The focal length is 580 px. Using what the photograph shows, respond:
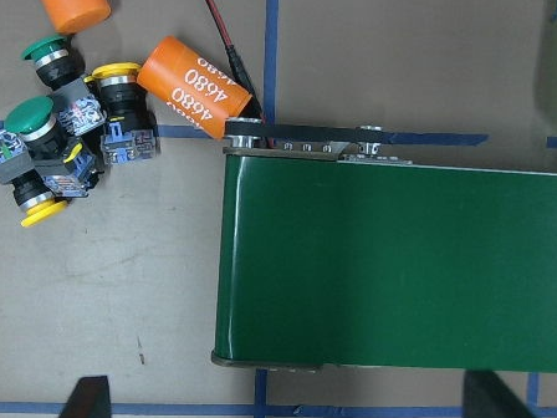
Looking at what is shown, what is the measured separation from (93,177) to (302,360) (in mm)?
212

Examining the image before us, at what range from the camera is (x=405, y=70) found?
485mm

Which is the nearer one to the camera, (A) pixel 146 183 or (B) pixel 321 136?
(B) pixel 321 136

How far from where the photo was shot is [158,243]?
1.583 feet

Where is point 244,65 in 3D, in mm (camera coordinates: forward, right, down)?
(470, -28, -119)

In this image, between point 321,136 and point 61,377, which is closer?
point 321,136

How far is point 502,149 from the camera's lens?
0.50 metres

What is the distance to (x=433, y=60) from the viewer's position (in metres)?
0.49

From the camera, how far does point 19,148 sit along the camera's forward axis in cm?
43.2

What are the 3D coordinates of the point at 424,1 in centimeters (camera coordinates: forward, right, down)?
(47.9, 12.1, -17.2)

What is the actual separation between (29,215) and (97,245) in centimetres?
6.3

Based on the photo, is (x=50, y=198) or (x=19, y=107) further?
(x=50, y=198)

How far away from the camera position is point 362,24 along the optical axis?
18.74 inches

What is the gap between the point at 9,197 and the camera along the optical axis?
0.47 m

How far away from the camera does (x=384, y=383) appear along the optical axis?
0.52m

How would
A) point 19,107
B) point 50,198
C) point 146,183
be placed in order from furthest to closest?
point 146,183
point 50,198
point 19,107

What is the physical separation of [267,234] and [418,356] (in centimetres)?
14.4

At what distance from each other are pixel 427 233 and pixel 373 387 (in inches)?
6.49

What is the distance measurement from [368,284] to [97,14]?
28.9 centimetres

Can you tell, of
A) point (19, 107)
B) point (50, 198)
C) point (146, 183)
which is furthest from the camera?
point (146, 183)

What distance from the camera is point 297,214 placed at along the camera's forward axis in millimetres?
416

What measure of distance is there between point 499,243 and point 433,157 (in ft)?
0.32

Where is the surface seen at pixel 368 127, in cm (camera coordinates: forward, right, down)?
(44.9, 6.9, -6.3)
